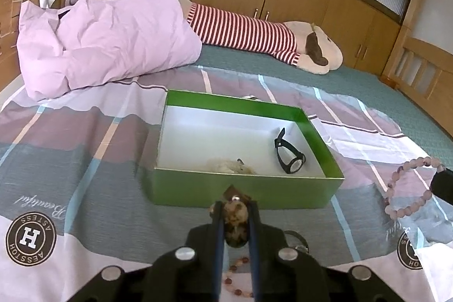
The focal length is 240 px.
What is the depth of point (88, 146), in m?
0.34
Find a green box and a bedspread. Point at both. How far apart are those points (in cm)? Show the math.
Green box: pixel (200, 125), depth ≈ 46.3 cm
Bedspread: pixel (70, 158), depth ≈ 31.9 cm
Difference in the image plane ≈ 20.5 cm
Depth difference = 46.3 - 31.9 = 14.4 cm
Total distance = sqrt(difference in the image plane^2 + depth difference^2) = sqrt(20.5^2 + 14.4^2) = 25.1 cm
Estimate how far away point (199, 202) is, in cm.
31.6
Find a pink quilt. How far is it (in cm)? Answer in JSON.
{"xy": [102, 41], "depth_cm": 48.5}
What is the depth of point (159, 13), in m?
0.61
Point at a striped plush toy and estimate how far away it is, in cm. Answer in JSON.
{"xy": [300, 44], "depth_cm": 101.1}
